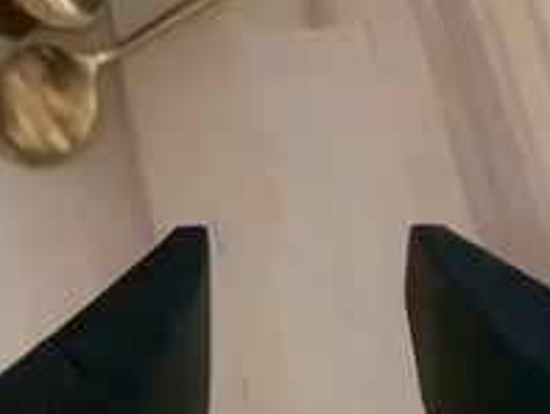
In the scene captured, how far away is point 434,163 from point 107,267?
0.122 m

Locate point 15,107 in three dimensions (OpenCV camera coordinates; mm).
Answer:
(-86, -33, 295)

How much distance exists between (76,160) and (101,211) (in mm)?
19

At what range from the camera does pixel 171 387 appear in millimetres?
75

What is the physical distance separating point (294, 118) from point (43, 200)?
0.301 ft

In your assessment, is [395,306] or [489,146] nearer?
[395,306]

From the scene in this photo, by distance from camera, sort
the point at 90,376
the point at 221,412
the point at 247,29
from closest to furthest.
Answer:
the point at 90,376 < the point at 221,412 < the point at 247,29

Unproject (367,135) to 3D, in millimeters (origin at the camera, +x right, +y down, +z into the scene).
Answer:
(33, -26, 328)

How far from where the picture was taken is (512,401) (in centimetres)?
8.1

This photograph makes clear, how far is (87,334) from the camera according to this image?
0.249 ft

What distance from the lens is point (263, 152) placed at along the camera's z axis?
31.8 centimetres

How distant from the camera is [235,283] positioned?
0.305 m

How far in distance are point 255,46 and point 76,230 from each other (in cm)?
9.2

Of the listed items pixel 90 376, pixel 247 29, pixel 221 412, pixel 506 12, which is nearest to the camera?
pixel 90 376

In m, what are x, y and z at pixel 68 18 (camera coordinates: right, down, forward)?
(-0.070, -0.064, 0.299)

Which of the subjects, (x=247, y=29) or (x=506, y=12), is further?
(x=506, y=12)

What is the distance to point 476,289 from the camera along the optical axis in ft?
0.293

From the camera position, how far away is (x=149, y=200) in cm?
30.5

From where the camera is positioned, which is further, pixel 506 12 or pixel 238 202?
pixel 506 12

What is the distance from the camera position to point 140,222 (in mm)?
303

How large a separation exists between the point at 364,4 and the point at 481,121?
0.062 meters

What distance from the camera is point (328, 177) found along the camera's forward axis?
0.321 metres

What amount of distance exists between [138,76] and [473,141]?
0.125m
